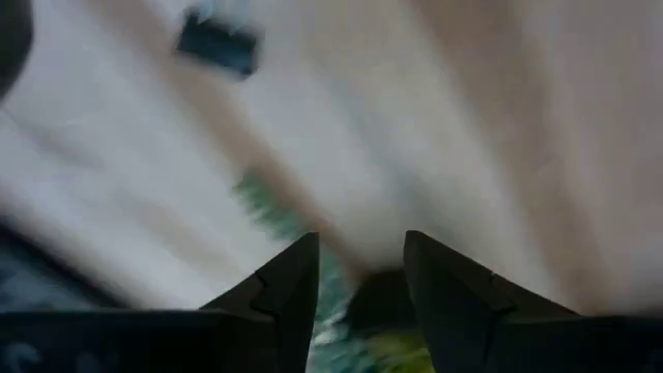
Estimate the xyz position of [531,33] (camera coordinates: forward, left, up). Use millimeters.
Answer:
(140, -84, 66)

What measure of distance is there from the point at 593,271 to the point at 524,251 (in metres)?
0.051

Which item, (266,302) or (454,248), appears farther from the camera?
(454,248)

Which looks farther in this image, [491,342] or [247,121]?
[247,121]

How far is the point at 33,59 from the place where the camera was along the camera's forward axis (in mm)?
172

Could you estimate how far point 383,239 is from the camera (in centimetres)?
22.2

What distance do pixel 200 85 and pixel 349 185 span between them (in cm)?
9.7

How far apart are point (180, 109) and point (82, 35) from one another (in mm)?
54

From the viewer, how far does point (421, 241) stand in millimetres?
95

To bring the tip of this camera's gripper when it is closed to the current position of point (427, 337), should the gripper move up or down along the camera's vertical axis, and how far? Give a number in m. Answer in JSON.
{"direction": "down", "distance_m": 0.020}

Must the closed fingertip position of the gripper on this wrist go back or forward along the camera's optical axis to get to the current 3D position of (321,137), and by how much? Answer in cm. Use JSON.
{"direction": "forward", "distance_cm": 7.2}

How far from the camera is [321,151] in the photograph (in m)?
0.187

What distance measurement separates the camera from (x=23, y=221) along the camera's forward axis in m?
0.251

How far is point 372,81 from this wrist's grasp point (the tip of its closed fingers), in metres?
0.087

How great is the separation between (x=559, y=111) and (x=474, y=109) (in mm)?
40

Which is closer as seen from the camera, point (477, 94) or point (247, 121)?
point (477, 94)

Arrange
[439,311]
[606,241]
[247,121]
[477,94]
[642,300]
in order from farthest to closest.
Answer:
[642,300] → [606,241] → [247,121] → [477,94] → [439,311]

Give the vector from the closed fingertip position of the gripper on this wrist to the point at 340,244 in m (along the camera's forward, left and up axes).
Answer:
(0.119, 0.006, -0.018)

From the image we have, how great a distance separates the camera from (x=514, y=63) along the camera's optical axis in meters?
0.148

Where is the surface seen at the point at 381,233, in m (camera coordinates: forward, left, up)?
(0.219, -0.031, -0.029)

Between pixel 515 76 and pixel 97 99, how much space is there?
21.4 centimetres

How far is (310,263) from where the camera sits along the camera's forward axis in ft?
0.278

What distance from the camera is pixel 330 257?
23.8 centimetres

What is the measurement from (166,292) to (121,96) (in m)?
0.180

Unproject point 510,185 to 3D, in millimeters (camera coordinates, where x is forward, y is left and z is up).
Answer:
(186, -98, 2)

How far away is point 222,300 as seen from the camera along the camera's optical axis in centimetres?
6.3

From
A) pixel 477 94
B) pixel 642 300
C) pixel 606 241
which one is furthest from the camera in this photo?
pixel 642 300
